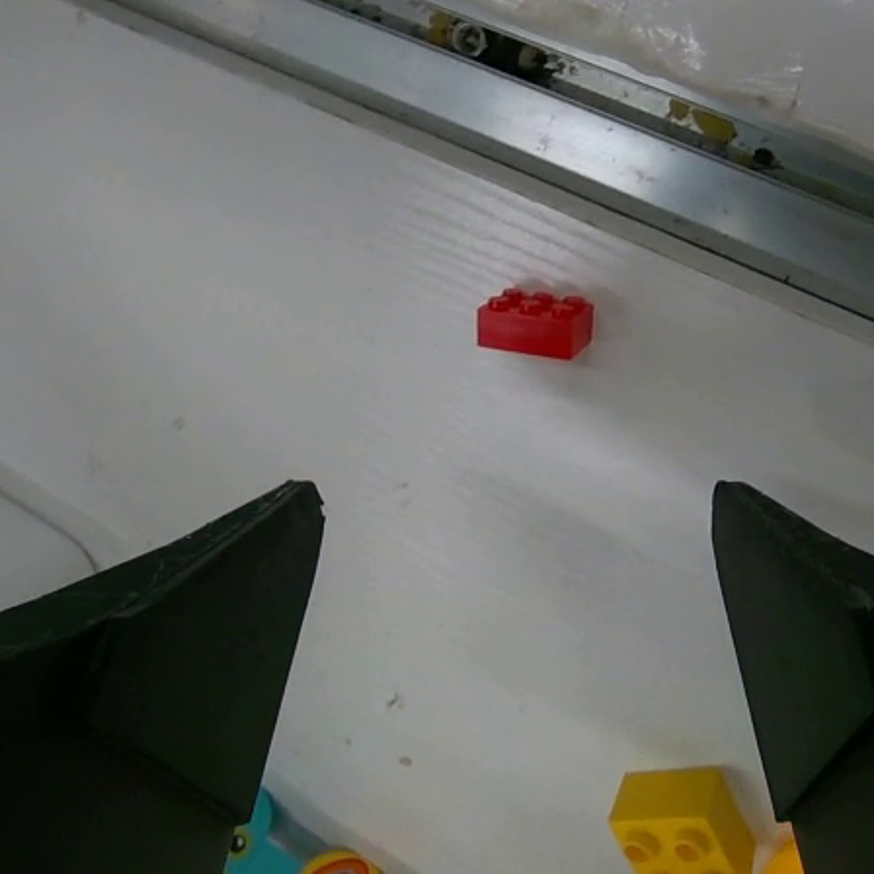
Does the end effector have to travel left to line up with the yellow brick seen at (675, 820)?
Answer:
No
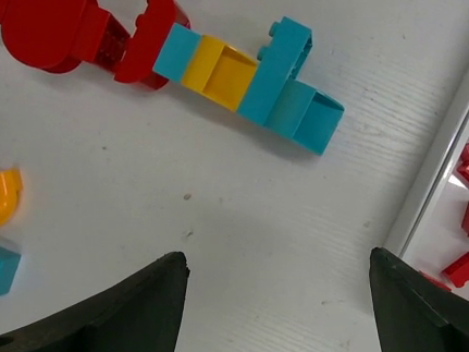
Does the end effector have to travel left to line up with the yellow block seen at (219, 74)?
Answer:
Yes
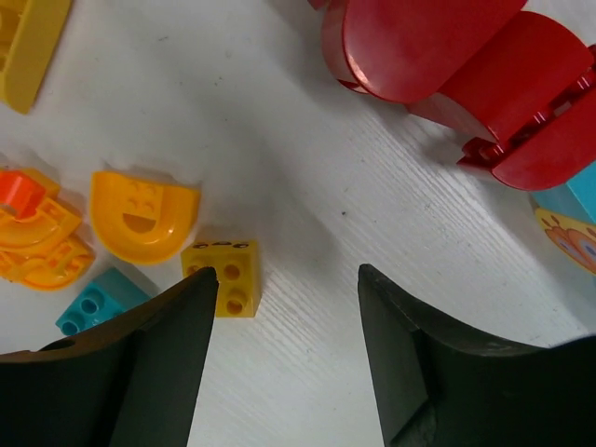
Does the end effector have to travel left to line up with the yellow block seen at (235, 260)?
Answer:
Yes
